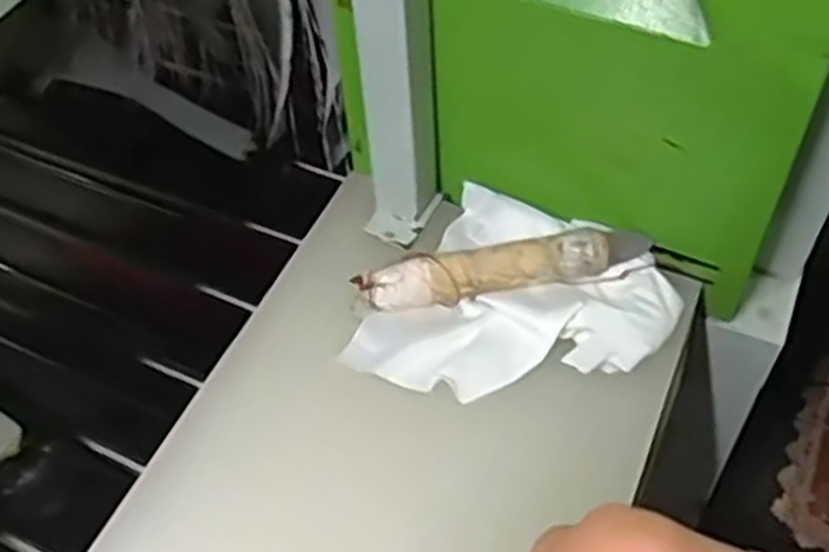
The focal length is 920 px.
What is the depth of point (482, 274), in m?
0.528
